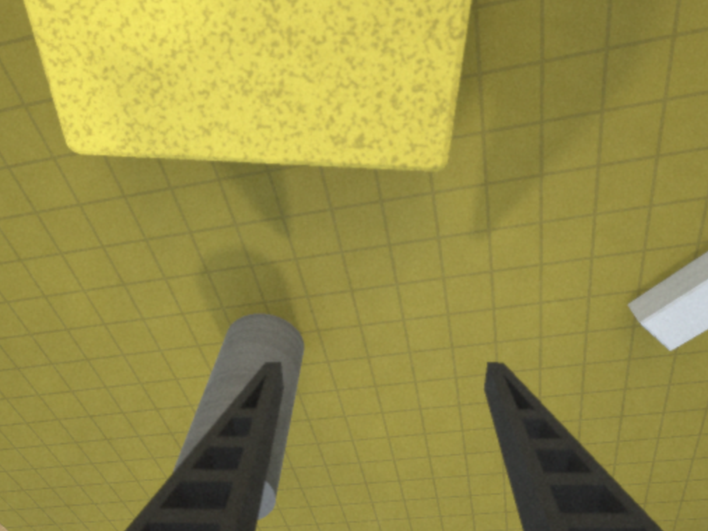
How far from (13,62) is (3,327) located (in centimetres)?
12.0

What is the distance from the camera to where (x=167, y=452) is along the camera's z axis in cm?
26.6

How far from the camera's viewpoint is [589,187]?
0.175 m

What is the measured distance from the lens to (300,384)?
23.3 cm

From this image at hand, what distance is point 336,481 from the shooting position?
0.272m

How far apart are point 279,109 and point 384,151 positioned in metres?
0.031

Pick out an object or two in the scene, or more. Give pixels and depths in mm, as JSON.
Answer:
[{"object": "sponge", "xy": [253, 51], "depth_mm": 130}, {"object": "block", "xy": [705, 292], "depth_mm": 180}]

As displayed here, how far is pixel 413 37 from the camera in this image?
0.127 m

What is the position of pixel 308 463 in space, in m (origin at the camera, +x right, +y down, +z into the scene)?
(-0.024, 0.105, 0.265)

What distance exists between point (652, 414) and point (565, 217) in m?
0.118

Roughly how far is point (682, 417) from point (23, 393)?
12.34 inches

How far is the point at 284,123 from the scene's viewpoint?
0.140m

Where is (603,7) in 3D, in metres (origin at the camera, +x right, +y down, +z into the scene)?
(0.070, -0.072, 0.146)

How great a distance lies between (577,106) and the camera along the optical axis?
0.161 m

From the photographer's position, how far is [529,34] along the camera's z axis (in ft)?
0.493
